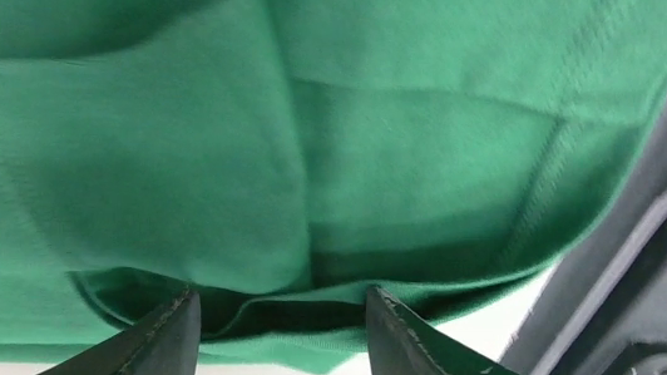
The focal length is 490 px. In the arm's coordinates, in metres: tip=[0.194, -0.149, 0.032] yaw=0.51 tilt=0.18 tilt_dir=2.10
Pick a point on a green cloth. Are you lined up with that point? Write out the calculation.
Green cloth: pixel (276, 124)
Going straight down, the gripper lands at: (281, 289)
Error right in the picture ≈ 0.000 m
Error up in the picture ≈ 0.057 m
Picture right, in the arm's axes = (cos(yaw), sin(yaw)) = (cos(0.51), sin(0.51)) = (0.873, 0.488)
Picture up, in the arm's axes = (-sin(yaw), cos(yaw)) = (-0.488, 0.873)
Move = error right × picture right + error up × picture up = 0.000 × (0.873, 0.488) + 0.057 × (-0.488, 0.873) = (-0.028, 0.050) m
Goal = tip + move = (0.194, -0.149) + (-0.028, 0.050) = (0.166, -0.099) m
Length of the move = √((-0.028)² + 0.050²) = 0.057 m
Lined up (within 0.02 m)? 0.057 ≥ 0.02, so no
